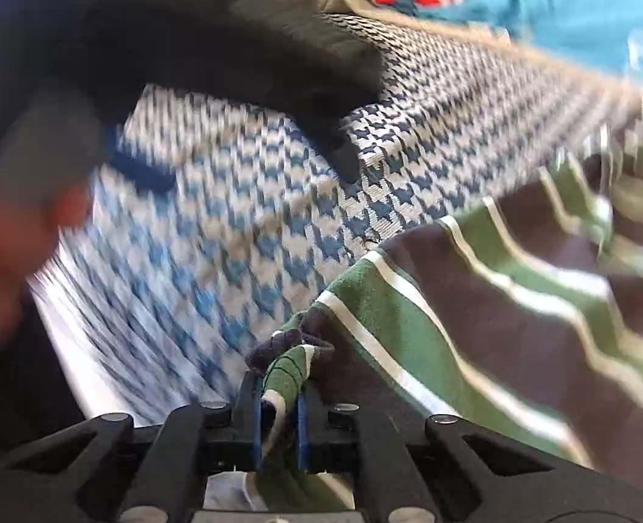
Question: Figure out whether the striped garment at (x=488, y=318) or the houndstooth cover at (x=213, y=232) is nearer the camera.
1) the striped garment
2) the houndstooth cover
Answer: 1) the striped garment

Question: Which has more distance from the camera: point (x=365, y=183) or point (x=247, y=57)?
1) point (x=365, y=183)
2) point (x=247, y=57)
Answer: 1) point (x=365, y=183)

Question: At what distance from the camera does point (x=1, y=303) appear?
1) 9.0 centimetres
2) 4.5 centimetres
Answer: 1) 9.0 centimetres

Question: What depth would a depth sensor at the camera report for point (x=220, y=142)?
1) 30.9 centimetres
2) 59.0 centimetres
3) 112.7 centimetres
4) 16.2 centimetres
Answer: 1) 30.9 centimetres

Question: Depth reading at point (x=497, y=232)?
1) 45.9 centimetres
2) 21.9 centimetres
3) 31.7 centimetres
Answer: 2) 21.9 centimetres

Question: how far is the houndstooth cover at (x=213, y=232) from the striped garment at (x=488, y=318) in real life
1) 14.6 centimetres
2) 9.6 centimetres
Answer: 1) 14.6 centimetres

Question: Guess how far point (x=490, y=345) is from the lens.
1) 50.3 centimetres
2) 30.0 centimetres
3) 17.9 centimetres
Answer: 3) 17.9 centimetres

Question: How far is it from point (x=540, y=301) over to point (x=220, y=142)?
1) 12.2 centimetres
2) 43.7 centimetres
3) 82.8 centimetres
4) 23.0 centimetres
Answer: 4) 23.0 centimetres

